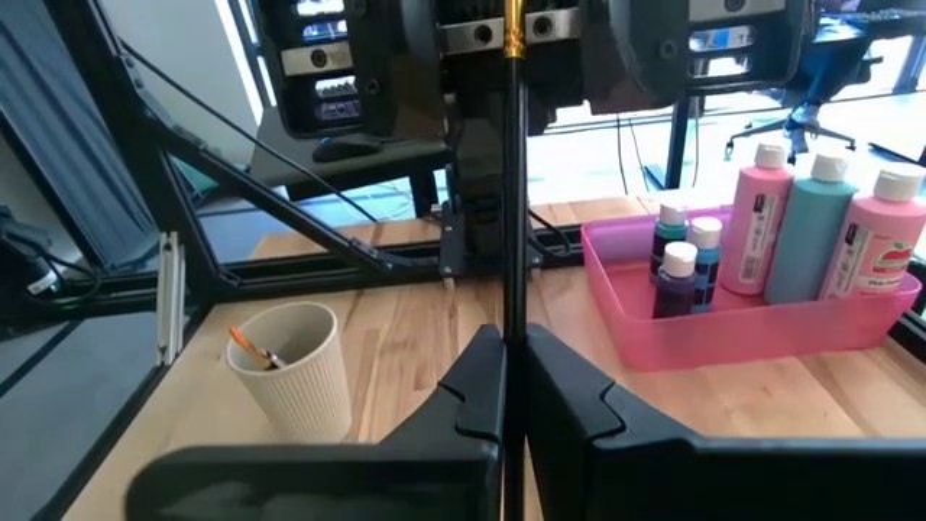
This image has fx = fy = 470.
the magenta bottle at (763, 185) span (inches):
6
